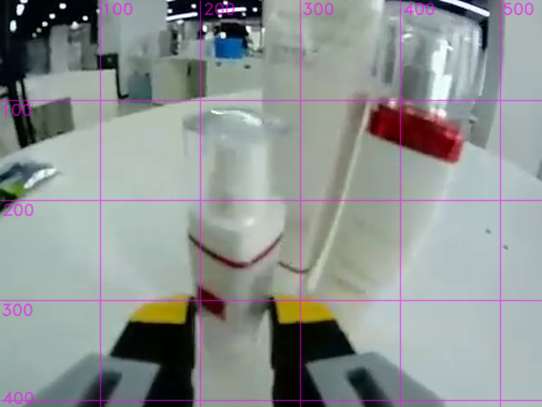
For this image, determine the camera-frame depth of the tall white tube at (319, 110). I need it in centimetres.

~9.6 centimeters

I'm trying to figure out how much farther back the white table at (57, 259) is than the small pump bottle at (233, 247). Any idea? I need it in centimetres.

~6.7 centimeters

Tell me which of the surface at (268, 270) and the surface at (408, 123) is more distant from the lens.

the surface at (268, 270)

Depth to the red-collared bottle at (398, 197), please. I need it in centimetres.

~8.4 centimeters

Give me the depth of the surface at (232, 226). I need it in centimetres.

~8.2 centimeters

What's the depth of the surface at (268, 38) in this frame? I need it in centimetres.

~9.5 centimeters

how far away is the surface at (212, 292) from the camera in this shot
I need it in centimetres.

~9.6 centimeters

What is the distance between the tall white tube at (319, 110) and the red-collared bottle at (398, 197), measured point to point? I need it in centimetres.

~4.5 centimeters

